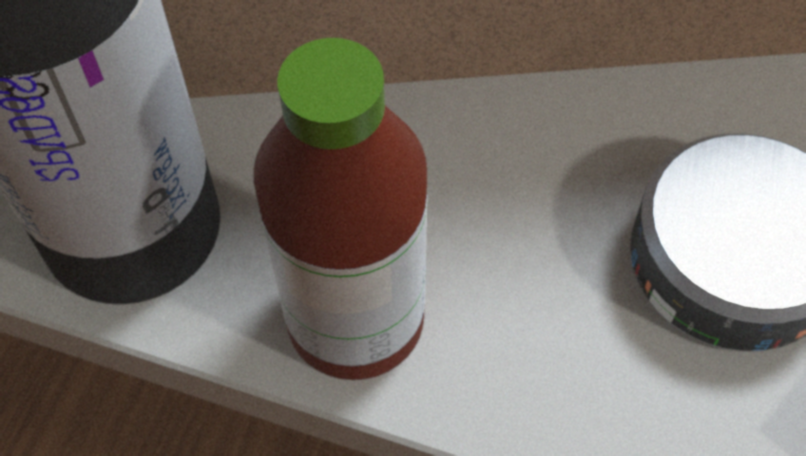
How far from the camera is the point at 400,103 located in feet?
1.647

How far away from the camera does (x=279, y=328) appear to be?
0.447 metres

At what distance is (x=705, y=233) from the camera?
427 millimetres

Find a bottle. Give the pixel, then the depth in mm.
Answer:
[344, 213], 335 mm

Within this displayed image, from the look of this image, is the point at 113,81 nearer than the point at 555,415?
Yes

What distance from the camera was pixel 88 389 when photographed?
1110 millimetres

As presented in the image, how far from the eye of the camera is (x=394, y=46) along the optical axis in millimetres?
485

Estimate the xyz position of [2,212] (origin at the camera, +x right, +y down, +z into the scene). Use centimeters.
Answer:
(-17.0, -0.7, 47.5)

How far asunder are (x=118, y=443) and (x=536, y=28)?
74.6 centimetres

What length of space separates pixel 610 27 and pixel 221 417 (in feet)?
2.356

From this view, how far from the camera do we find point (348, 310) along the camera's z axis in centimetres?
38.1

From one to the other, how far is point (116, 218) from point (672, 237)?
207mm

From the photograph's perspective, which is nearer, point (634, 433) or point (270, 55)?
point (634, 433)

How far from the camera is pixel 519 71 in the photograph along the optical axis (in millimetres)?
508

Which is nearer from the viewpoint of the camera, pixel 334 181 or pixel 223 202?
pixel 334 181

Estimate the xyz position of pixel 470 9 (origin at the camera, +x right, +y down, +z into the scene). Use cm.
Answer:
(2.8, -9.1, 46.8)

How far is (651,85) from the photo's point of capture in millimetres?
506

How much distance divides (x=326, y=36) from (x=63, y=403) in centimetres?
74.1
